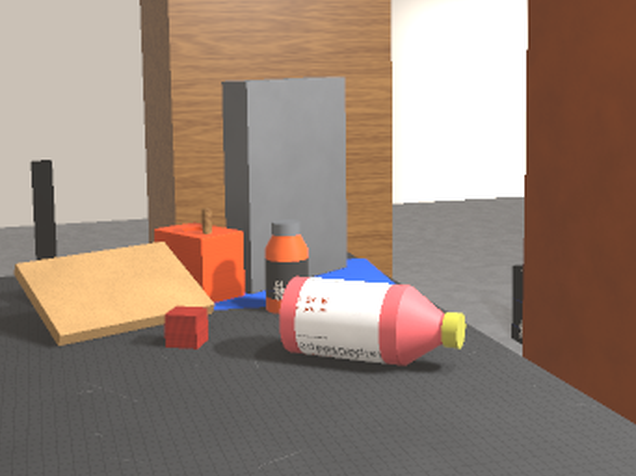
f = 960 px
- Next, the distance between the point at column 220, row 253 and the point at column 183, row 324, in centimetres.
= 17.7
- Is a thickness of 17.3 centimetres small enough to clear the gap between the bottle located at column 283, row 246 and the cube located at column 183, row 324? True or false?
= False.
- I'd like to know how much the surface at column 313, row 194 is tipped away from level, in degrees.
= 90
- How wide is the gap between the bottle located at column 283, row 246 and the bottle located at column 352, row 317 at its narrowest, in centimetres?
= 9.6
